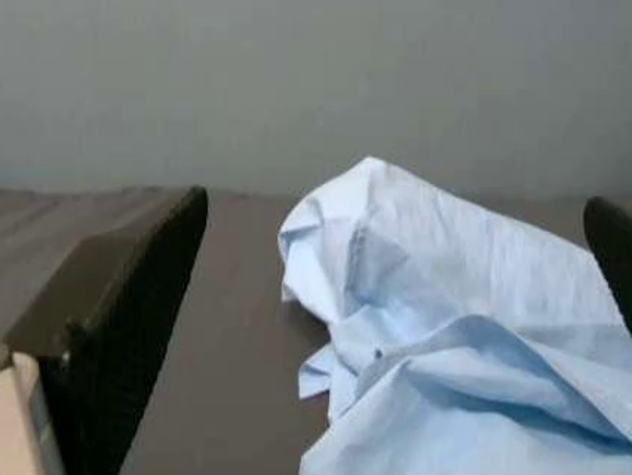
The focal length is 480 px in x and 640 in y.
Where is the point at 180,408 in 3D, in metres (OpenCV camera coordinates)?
(-0.129, 0.123, 0.482)

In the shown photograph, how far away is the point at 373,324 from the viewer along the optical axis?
20.08 inches

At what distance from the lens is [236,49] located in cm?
81.9

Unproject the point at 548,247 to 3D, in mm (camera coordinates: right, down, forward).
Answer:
(242, 8, 485)

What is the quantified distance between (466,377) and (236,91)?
1.886 feet

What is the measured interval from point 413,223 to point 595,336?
0.196 m

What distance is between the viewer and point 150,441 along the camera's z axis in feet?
1.499

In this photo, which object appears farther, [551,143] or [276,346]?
[551,143]

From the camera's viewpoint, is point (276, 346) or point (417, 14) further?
point (417, 14)

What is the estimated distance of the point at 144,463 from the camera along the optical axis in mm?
441

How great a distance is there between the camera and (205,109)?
85.8 cm

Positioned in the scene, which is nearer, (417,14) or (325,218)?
(325,218)

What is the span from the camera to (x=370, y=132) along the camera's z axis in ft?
2.676

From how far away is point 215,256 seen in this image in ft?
2.262

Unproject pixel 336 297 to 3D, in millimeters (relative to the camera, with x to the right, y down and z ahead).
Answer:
(23, 48, 521)

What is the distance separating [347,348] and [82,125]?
65.9 centimetres

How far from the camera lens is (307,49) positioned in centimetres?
79.8

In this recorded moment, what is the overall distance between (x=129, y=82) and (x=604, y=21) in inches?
31.16

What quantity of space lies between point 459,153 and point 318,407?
0.466 m

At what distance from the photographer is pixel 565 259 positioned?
0.471 metres

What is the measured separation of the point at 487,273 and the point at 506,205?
301 mm
